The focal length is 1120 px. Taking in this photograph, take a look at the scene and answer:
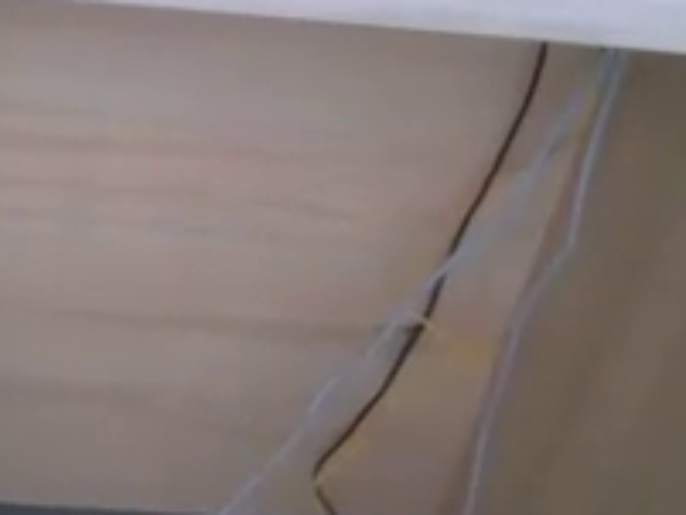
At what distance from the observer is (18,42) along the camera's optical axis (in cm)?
86.8

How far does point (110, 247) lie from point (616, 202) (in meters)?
0.43

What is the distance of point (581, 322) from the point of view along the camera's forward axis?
3.044ft

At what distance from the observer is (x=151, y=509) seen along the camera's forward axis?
126.2 centimetres

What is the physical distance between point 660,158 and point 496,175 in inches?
6.86

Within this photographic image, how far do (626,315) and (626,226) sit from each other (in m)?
0.07

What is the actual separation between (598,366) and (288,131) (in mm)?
308

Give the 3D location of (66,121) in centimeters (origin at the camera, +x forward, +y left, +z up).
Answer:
(91.4, 22.8, 11.0)

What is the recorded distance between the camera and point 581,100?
0.92 metres

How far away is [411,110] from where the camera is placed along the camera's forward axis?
3.059 feet

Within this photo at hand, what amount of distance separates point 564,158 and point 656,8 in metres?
0.65

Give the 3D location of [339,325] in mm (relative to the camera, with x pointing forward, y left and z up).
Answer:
(1084, 6, -67)

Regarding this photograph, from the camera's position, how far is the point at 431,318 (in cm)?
107.8

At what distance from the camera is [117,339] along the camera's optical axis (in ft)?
3.54

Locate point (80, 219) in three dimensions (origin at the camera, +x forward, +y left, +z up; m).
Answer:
(0.981, 0.233, 0.032)

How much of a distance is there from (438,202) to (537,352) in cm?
15.9

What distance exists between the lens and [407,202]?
3.254 feet

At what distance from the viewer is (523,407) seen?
1.03 meters
